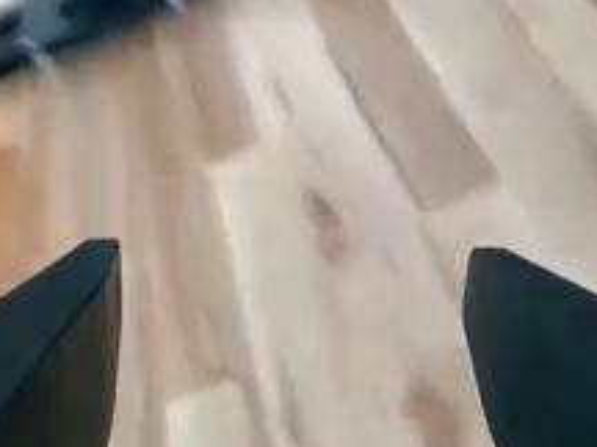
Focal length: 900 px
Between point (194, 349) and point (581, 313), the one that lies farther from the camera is point (194, 349).
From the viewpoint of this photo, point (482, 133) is 44.3 centimetres away.
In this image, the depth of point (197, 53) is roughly 59.0 centimetres.
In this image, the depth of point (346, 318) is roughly 40.1 centimetres.
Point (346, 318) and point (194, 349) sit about 7.4 centimetres from each other.
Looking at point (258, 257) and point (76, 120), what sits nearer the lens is point (258, 257).
